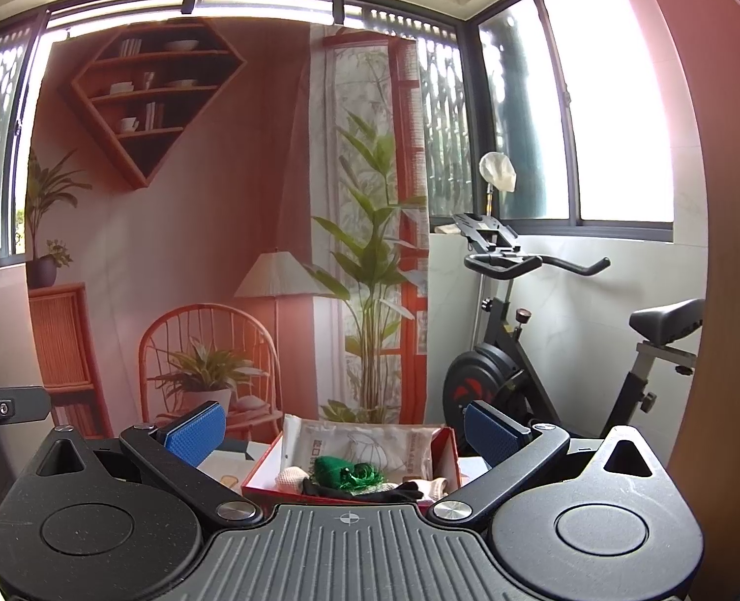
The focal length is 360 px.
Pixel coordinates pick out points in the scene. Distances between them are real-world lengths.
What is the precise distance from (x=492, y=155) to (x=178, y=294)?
1487 millimetres

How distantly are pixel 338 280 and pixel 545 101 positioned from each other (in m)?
1.330

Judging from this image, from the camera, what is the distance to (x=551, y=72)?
4.260 ft

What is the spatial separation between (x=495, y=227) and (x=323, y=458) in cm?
111.2

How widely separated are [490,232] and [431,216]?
492 millimetres

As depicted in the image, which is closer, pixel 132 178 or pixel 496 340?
pixel 132 178

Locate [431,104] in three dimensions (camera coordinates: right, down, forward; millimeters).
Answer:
(353, -1074, 1799)

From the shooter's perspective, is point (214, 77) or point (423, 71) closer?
point (214, 77)

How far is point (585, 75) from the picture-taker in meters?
1.157

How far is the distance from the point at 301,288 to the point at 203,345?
1.063 ft

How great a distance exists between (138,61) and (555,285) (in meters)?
1.658

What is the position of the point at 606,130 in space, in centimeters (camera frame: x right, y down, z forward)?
(97.0, -69.7, 115.0)

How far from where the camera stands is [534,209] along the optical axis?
160.1 centimetres

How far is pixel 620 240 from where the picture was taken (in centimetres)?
104.1

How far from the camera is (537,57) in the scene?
4.532 feet

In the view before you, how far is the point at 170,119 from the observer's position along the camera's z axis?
82.0 centimetres

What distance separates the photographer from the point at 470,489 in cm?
6.4

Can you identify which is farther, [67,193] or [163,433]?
[67,193]

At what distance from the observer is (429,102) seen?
5.876ft

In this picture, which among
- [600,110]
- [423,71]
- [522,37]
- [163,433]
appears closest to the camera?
[163,433]

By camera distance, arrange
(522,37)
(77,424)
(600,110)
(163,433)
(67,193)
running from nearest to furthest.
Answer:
(163,433) → (67,193) → (77,424) → (600,110) → (522,37)

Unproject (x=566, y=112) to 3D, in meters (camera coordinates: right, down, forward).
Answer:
(0.866, -0.820, 1.281)

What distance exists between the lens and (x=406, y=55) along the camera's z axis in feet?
3.556
